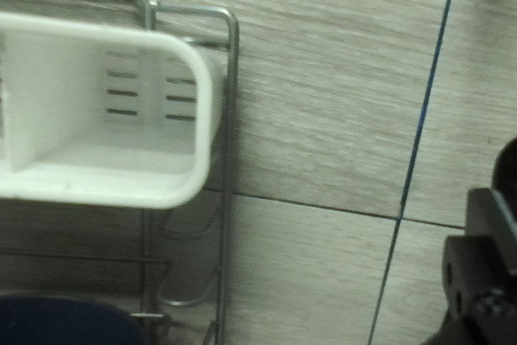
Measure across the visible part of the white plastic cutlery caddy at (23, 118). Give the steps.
Real size ≈ 4.4 cm
Endpoints: (17, 198), (31, 16)
Size in pixels = √((31 − 17)² + (198 − 16)²) = 183 px
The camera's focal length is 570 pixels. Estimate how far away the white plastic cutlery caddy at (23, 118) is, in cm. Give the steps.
Depth = focal length × real size ÷ size in pixels = 570 × 4.4 ÷ 183 = 13.7 cm
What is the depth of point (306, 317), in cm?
27.6
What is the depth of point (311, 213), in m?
0.26
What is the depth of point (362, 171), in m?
0.26
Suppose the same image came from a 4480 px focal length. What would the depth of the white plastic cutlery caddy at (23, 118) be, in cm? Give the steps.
Depth = focal length × real size ÷ size in pixels = 4480 × 4.4 ÷ 183 = 107.7 cm
